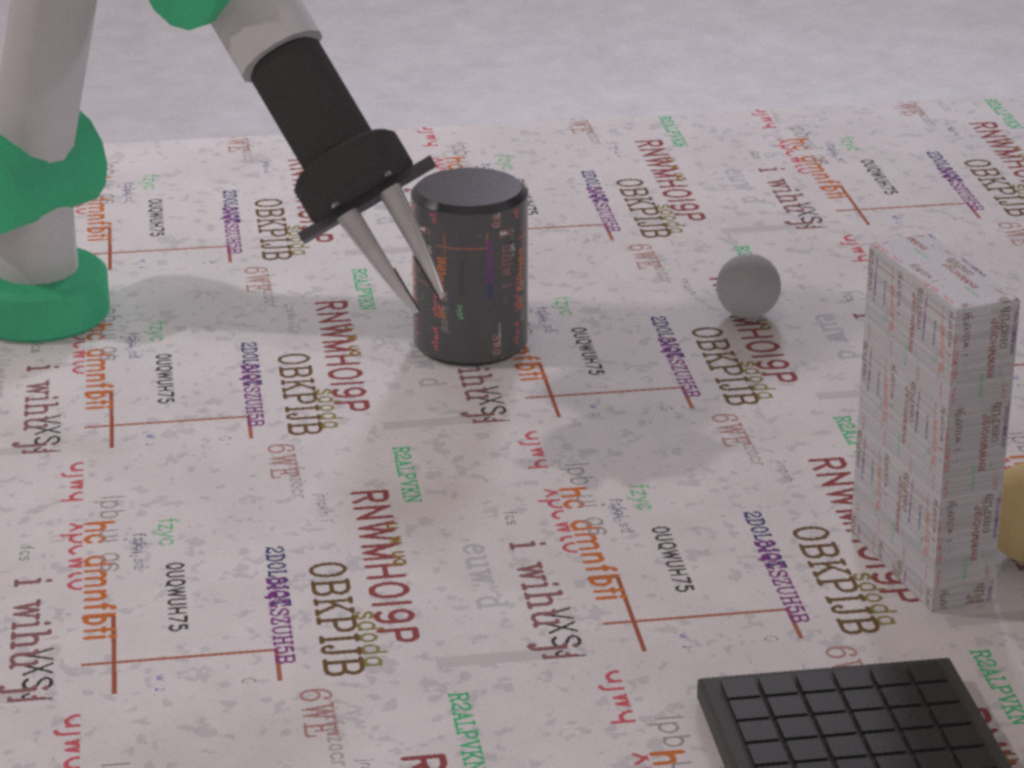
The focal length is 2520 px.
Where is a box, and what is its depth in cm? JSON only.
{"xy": [933, 419], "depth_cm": 129.6}
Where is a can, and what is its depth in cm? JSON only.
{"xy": [472, 266], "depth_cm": 156.9}
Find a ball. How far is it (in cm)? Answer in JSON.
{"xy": [748, 285], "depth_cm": 164.3}
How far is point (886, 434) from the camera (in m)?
1.349
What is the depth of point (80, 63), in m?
1.564
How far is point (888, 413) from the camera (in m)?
1.343
